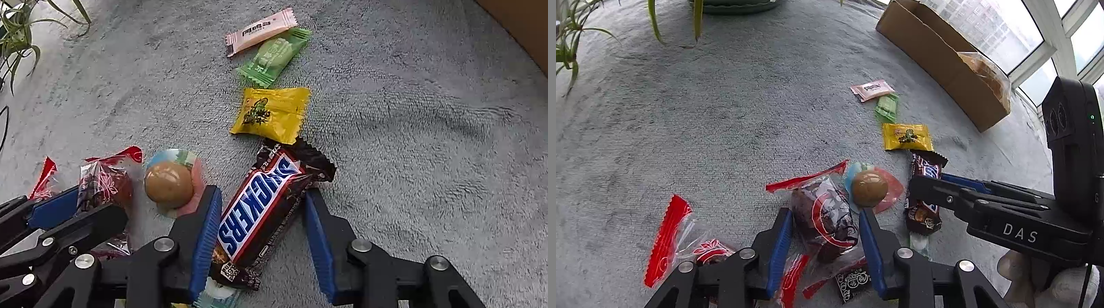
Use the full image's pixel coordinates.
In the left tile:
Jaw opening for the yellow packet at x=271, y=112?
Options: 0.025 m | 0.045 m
0.025 m
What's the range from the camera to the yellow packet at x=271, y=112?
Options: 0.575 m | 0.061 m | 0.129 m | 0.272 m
0.129 m
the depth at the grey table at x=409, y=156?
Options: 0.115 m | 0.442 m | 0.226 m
0.115 m
